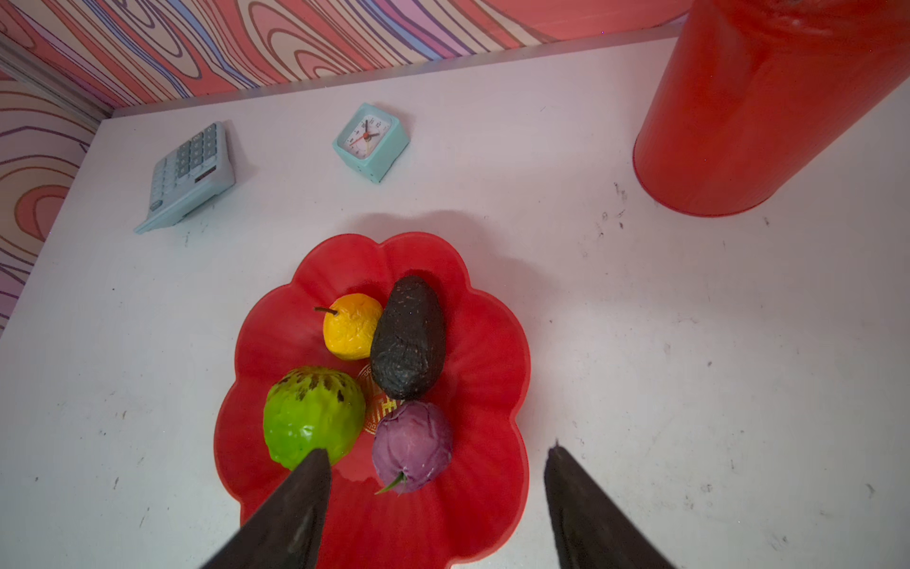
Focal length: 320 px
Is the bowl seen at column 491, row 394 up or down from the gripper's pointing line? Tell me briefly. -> The gripper should go down.
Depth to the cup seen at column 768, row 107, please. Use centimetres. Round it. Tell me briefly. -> Close to 16 cm.
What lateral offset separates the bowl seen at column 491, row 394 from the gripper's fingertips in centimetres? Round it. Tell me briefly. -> Something like 4 cm right.
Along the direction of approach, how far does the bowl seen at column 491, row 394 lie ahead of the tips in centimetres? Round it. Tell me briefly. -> 11 cm ahead.
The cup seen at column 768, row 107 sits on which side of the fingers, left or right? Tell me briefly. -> The cup seen at column 768, row 107? right.
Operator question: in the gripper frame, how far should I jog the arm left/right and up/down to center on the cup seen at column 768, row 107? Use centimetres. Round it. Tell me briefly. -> Move 17 cm right and 9 cm up.
